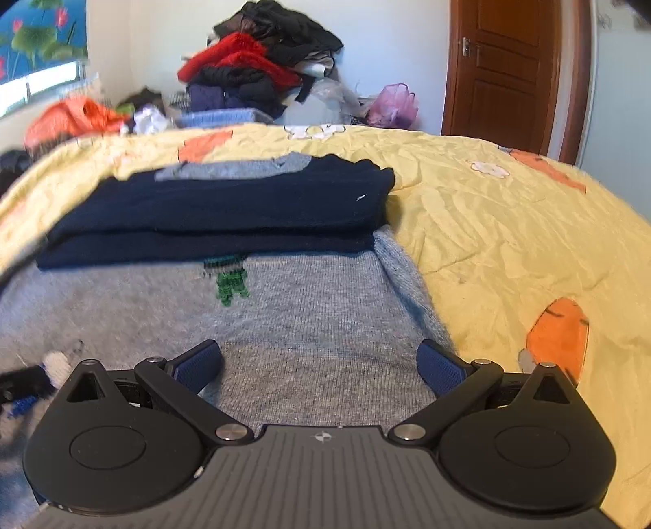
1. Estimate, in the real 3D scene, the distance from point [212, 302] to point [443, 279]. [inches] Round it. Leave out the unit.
6
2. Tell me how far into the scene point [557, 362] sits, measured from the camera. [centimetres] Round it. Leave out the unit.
12
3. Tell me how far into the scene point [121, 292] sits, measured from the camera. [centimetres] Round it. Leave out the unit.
18
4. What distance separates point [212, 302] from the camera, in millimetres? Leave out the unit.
171
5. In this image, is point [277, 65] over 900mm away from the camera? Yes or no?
yes
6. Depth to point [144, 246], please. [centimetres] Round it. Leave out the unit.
21
